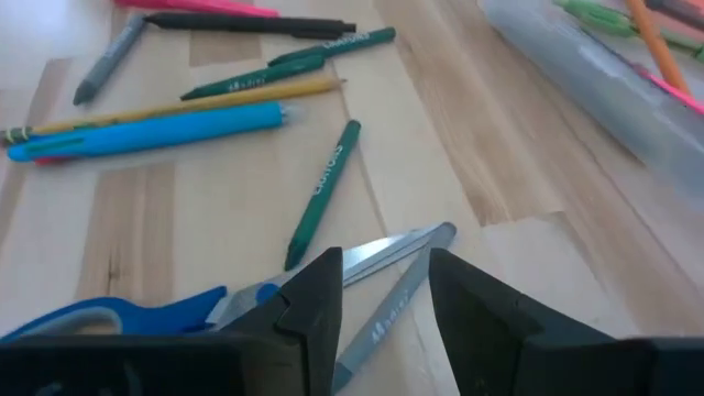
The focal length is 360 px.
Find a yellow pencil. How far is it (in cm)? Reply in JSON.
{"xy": [319, 84], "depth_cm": 21.2}
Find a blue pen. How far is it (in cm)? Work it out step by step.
Location: (182, 128)
Edge pixels: (144, 120), (148, 149)
Apparent span = √((148 − 144)² + (149 − 120)²) = 29 px
Physical span ≈ 1.4 cm
Distance from the camera = focal length × physical span / apparent span = 360 × 1.4 / 29 = 17.4 cm
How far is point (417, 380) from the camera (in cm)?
13.2
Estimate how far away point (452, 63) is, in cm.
23.2
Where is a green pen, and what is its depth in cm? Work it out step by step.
Location: (363, 40)
Edge pixels: (270, 64), (395, 31)
Apparent span = √((395 − 270)² + (64 − 31)²) = 129 px
Physical span ≈ 8.7 cm
Distance from the camera = focal length × physical span / apparent span = 360 × 8.7 / 129 = 24.3 cm
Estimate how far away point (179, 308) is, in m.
0.14
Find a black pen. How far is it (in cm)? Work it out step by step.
Location: (304, 28)
Edge pixels: (145, 18), (354, 31)
Apparent span = √((354 − 145)² + (31 − 18)²) = 209 px
Physical span ≈ 14.4 cm
Distance from the camera = focal length × physical span / apparent span = 360 × 14.4 / 209 = 24.8 cm
